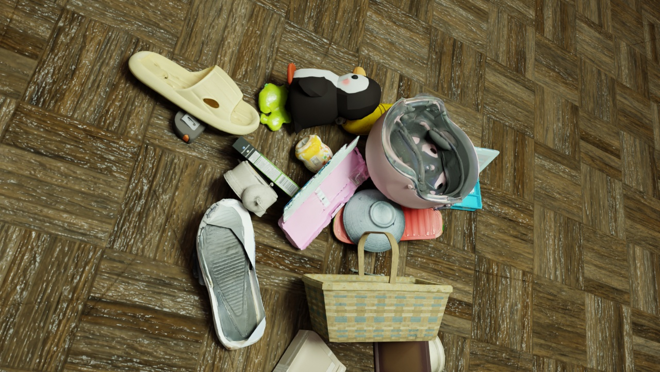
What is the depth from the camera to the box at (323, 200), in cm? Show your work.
Opposite edges: (362, 156), (285, 236)
True size across the view ≈ 21.8 cm
Apparent size = √((362 - 285)² + (236 - 156)²) = 111 px
Focal length ≈ 470 px
Distance from the camera = focal length × true size / apparent size = 470 × 21.8 / 111 = 92.3 cm
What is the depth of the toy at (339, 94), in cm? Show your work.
Opposite edges: (288, 98), (380, 98)
True size across the view ≈ 19.0 cm
Apparent size = 380 - 288 = 92 px
Distance from the camera = focal length × true size / apparent size = 470 × 19.0 / 92 = 97.1 cm
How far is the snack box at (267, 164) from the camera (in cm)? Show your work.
Opposite edges: (235, 140), (296, 193)
True size across the view ≈ 15.5 cm
Apparent size = √((296 - 235)² + (193 - 140)²) = 81 px
Distance from the camera = focal length × true size / apparent size = 470 × 15.5 / 81 = 89.9 cm
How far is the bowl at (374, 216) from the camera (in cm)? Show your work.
Opposite edges: (374, 188), (374, 252)
True size across the view ≈ 12.9 cm
Apparent size = 252 - 188 = 64 px
Distance from the camera = focal length × true size / apparent size = 470 × 12.9 / 64 = 94.7 cm
